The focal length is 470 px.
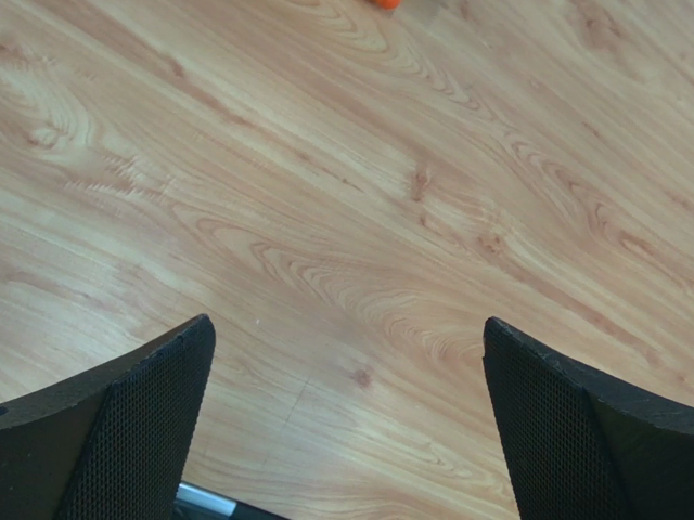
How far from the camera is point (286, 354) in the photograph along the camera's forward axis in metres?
0.353

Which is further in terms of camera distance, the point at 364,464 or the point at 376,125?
the point at 376,125

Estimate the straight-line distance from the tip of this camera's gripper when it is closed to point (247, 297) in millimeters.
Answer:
211

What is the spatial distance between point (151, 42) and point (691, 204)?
56.9 centimetres

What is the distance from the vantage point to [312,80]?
37.7 cm

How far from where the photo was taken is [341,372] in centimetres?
36.6

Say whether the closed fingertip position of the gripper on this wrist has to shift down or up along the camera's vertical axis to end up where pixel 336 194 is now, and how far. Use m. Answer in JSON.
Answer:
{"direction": "up", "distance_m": 0.072}

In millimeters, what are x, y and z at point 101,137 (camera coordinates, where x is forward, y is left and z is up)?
(321, 168, 84)

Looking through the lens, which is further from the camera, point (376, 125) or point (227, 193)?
point (376, 125)

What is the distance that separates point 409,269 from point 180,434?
0.294m

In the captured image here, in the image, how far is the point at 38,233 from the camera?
304 mm

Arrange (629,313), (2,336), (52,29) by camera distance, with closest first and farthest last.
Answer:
(2,336)
(52,29)
(629,313)

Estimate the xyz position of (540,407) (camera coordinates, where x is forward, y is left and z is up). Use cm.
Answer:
(10.1, -4.2, -3.2)

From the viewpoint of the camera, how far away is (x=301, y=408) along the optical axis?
354 millimetres

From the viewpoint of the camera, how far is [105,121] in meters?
0.323

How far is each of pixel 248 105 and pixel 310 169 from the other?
0.067 m

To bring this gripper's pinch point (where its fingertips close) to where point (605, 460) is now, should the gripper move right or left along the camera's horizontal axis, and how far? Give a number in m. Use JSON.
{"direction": "right", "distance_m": 0.042}

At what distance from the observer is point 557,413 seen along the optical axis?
9.3cm

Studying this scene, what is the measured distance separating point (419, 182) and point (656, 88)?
13.00 inches

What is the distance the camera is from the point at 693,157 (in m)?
0.528

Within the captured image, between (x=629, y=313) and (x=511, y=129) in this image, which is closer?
(x=511, y=129)

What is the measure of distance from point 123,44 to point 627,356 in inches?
20.81

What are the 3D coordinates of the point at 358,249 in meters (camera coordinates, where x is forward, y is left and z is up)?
(0.379, -0.009, 0.008)

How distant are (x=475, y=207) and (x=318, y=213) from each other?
5.82 inches

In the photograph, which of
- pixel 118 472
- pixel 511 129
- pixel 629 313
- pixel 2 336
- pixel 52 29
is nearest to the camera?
pixel 118 472

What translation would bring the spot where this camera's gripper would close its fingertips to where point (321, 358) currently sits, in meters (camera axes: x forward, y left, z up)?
(0.213, 0.020, -0.056)

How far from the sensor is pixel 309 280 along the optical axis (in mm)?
363
